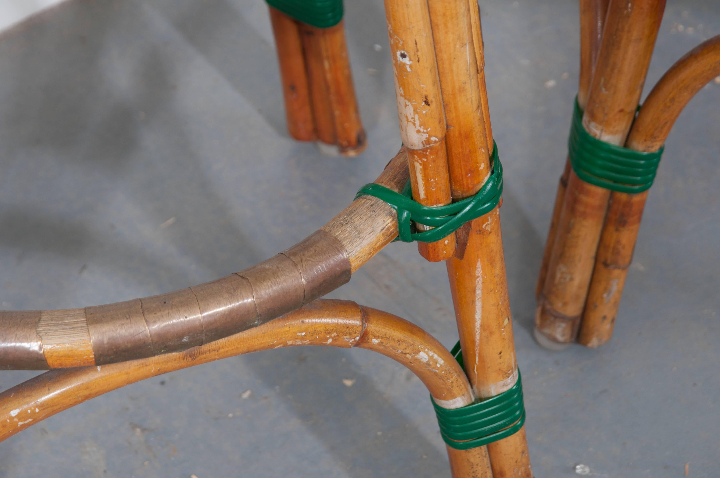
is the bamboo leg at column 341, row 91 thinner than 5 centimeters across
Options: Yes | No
Yes

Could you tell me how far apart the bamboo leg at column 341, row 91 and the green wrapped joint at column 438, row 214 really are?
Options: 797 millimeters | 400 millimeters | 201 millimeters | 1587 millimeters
400 millimeters

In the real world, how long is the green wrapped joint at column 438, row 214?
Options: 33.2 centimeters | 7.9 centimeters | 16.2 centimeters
7.9 centimeters

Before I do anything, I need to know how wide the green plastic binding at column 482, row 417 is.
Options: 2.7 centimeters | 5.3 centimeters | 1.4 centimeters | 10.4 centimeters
5.3 centimeters

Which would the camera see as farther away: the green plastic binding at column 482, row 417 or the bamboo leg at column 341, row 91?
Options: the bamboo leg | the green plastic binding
the bamboo leg

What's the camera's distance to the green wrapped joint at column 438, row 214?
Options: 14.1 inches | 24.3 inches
24.3 inches

